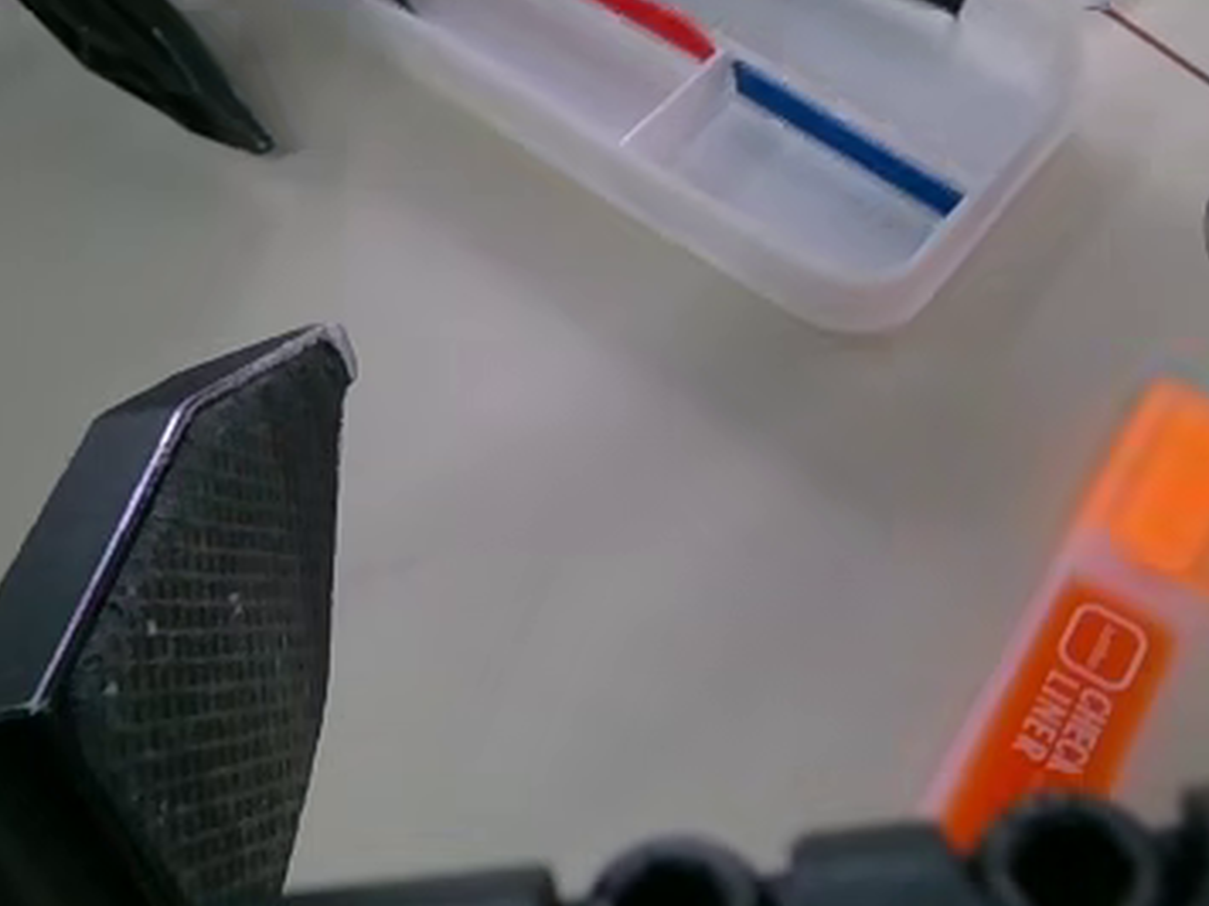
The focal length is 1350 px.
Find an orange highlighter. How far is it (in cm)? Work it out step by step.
Position in the image: (1169, 519)
Edges: (1041, 596), (1173, 667)
Size in the image = sqrt((1173 - 1041)**2 + (667 - 596)**2) = 150 px
Actual size ~ 2.4 cm
Depth = focal length * actual size / size in the image = 1350 * 2.4 / 150 = 21.6 cm
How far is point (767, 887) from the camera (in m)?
0.054
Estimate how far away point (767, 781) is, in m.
0.212
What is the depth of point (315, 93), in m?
0.285
